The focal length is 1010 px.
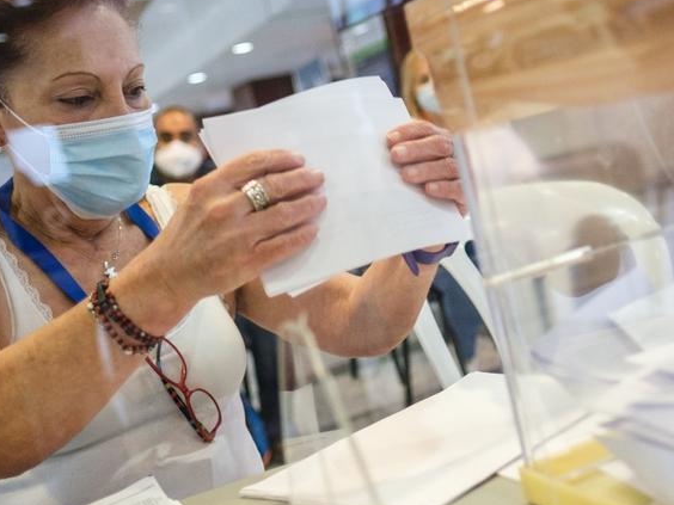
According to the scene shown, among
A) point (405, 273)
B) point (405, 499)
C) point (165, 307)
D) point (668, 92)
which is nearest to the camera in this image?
point (668, 92)

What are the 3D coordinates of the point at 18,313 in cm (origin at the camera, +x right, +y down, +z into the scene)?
(-36, 7, 122)

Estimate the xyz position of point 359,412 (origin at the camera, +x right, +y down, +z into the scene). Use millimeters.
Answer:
(22, 153, 971)

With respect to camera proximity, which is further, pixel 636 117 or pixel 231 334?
pixel 231 334

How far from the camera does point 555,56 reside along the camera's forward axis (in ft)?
1.75

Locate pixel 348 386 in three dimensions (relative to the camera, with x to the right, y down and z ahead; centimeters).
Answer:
(1, 14, 104)

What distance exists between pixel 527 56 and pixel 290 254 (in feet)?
1.11

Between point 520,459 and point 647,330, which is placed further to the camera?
point 520,459

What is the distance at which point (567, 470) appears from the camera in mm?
689

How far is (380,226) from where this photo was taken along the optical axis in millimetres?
833

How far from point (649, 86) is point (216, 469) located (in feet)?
2.77

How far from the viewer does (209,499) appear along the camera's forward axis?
3.28 feet

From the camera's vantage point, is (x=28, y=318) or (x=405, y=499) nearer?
(x=405, y=499)

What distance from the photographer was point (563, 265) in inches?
28.7

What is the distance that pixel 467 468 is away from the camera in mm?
844

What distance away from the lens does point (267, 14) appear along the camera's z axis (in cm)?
115

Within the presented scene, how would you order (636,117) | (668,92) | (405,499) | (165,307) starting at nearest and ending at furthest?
1. (668,92)
2. (636,117)
3. (405,499)
4. (165,307)

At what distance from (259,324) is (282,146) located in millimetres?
504

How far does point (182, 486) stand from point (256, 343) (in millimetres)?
229

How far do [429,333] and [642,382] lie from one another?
2.13ft

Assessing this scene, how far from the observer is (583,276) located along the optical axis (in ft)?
2.49

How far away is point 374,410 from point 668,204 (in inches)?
15.5

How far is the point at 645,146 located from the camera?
70cm
